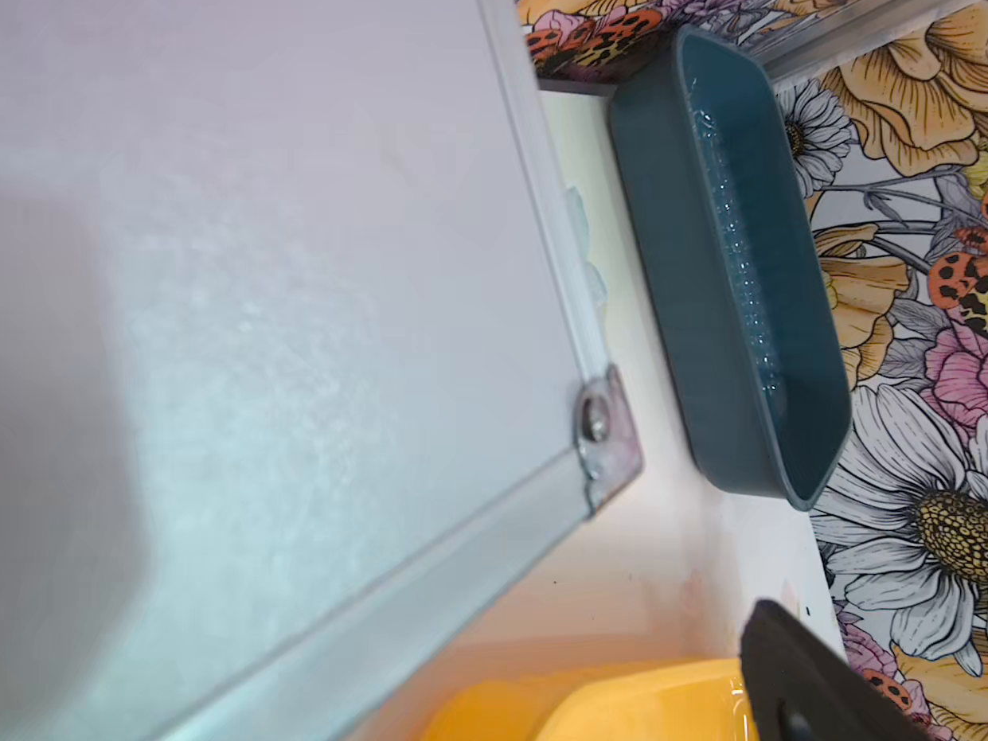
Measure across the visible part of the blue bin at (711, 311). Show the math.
Physical size ≈ 31.6 cm
Opposite edges: (673, 40), (794, 506)
Apparent size = √((794 - 673)² + (506 - 40)²) = 481 px
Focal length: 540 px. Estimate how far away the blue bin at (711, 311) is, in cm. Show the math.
Distance from the camera = focal length · physical size / apparent size = 540 · 31.6 / 481 = 35.5 cm
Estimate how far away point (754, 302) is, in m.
0.581
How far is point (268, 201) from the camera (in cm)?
7.0
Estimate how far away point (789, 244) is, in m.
0.559
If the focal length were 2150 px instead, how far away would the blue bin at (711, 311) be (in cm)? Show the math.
Distance from the camera = focal length · physical size / apparent size = 2150 · 31.6 / 481 = 141.2 cm
